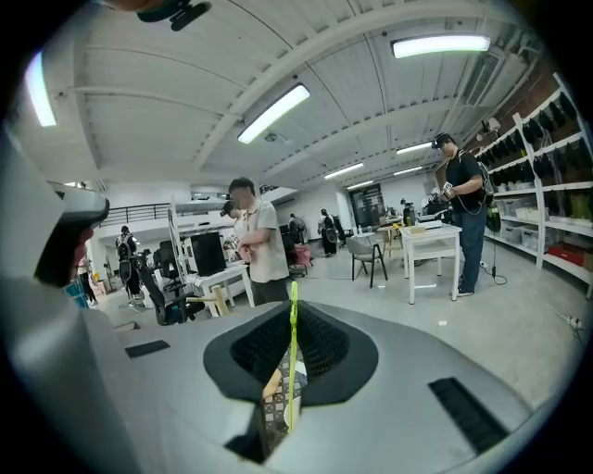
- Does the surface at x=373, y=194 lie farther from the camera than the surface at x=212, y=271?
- yes
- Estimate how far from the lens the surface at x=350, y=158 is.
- 12ft
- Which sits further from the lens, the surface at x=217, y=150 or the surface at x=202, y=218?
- the surface at x=202, y=218
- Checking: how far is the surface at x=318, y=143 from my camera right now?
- 9ft
